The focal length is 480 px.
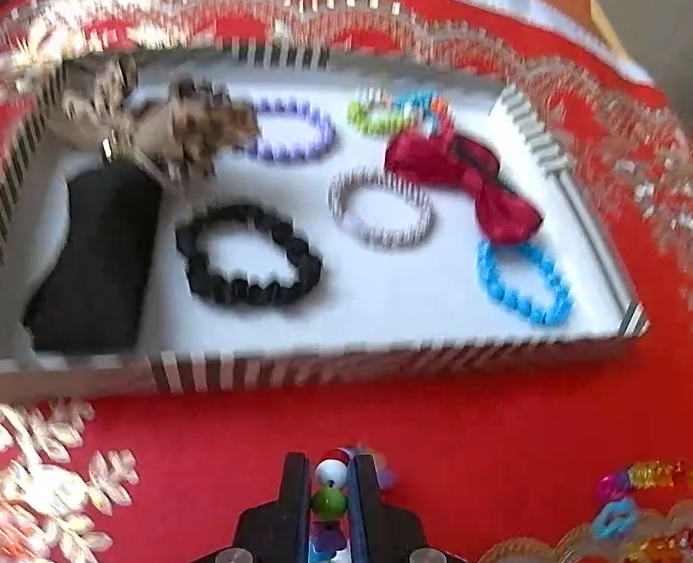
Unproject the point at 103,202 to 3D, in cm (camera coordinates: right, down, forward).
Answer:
(-10.4, -3.7, 18.6)

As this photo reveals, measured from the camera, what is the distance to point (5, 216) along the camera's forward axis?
18.3 centimetres

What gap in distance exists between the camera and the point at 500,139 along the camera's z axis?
13.62 inches

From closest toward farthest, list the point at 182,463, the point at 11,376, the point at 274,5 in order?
the point at 11,376, the point at 182,463, the point at 274,5

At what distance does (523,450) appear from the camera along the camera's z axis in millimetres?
208

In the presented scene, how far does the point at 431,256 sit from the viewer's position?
25.9 cm

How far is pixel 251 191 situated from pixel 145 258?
76mm

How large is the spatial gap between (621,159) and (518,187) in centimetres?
18.1

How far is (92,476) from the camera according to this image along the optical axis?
0.515 ft

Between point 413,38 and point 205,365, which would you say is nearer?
point 205,365

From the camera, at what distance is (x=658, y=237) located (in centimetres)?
35.1

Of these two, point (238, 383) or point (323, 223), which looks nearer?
point (238, 383)

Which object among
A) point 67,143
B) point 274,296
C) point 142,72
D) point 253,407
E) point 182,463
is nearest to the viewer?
point 182,463

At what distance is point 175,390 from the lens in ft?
0.580

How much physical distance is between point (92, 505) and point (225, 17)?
35.0 centimetres

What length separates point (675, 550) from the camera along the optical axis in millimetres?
194

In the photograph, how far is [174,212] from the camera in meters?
0.236

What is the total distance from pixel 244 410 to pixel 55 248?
0.128 meters

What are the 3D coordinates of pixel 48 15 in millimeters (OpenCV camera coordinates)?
(-245, -243, 303)

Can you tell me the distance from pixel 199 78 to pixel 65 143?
10.1 cm

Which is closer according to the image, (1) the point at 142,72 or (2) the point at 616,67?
(1) the point at 142,72

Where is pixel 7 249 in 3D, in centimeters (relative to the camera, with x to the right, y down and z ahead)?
(-15.7, -2.2, 18.2)

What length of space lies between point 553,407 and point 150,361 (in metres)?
0.194
